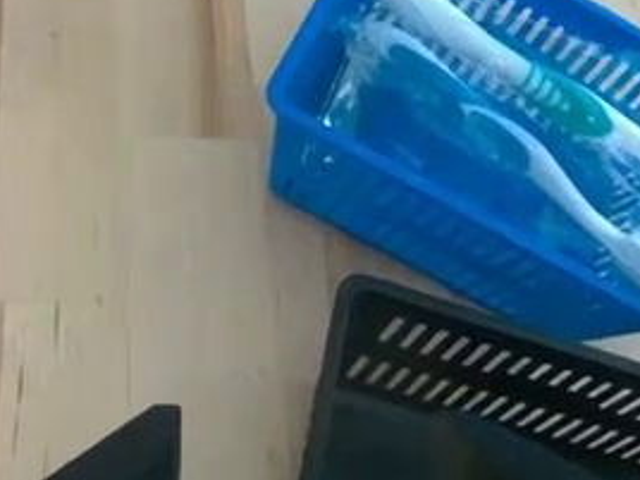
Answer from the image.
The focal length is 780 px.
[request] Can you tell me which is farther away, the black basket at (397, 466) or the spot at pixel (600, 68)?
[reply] The spot at pixel (600, 68)
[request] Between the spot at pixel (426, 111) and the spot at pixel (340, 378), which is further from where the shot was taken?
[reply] The spot at pixel (426, 111)
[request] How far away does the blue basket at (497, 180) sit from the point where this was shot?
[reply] 27.7 cm
